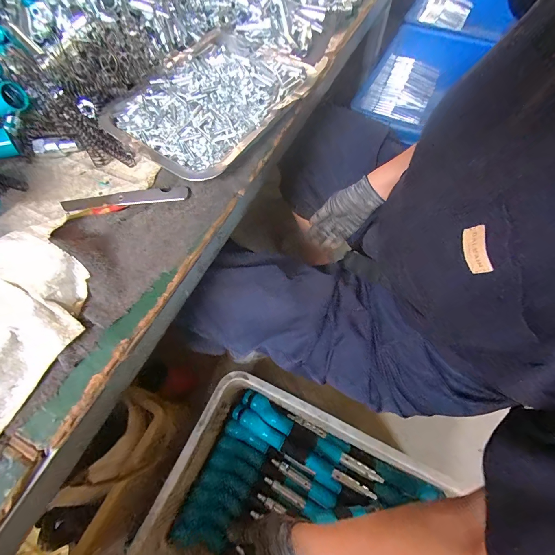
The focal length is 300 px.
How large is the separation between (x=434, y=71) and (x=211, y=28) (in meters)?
0.72

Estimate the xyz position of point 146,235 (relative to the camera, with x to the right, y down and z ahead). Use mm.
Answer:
(-144, -46, 327)

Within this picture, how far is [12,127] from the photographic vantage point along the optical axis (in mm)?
377

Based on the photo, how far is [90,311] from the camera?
0.28 meters

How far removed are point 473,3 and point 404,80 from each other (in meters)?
0.41

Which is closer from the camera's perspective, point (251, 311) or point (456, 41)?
point (251, 311)

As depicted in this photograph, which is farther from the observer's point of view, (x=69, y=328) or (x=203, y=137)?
(x=203, y=137)

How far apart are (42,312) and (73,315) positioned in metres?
0.02

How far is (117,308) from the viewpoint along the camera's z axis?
29.1 cm

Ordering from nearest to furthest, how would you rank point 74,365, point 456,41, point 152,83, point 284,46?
point 74,365, point 152,83, point 284,46, point 456,41

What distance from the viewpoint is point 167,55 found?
414mm

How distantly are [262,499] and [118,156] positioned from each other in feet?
2.34

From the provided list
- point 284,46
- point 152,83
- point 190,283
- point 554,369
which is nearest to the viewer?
point 554,369

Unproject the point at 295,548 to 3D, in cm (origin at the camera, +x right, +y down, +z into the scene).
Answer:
(2.1, 32.5, 35.8)

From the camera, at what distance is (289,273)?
1.461 ft

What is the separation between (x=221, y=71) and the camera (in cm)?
39.4

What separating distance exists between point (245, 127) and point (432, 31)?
834mm

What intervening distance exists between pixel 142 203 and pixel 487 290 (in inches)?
13.38

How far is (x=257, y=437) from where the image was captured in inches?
27.42

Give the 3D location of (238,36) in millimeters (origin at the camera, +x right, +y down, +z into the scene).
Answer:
(-59, -359, 444)

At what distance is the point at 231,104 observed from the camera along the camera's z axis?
1.248 ft

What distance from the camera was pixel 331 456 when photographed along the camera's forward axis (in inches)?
26.12
